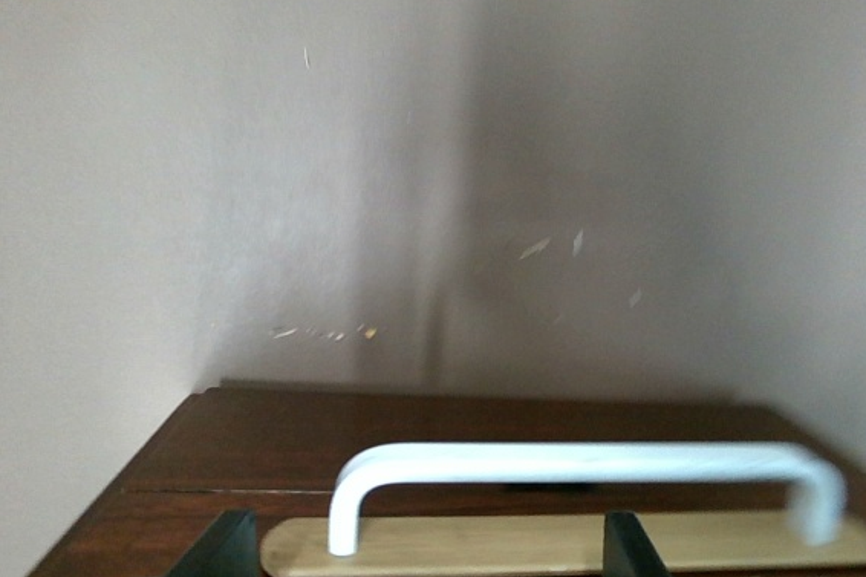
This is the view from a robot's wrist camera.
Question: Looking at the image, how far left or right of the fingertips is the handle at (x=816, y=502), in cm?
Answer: 12.9 cm to the right

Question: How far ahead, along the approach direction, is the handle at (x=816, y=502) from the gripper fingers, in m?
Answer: 0.036 m

